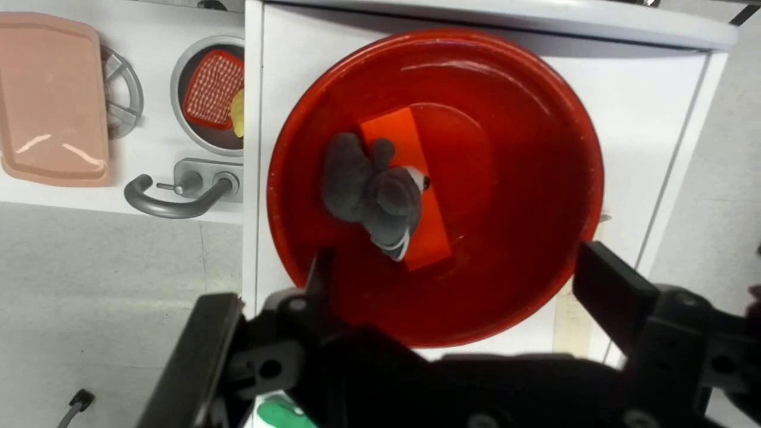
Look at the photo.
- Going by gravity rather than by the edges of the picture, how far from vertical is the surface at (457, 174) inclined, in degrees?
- 88°
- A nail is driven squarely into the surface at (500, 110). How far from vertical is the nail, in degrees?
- 58°
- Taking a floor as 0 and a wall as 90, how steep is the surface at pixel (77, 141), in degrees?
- 1°
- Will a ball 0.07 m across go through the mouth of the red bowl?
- yep
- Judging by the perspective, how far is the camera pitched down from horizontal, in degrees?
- 72°
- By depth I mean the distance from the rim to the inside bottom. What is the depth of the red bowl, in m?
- 0.05 m
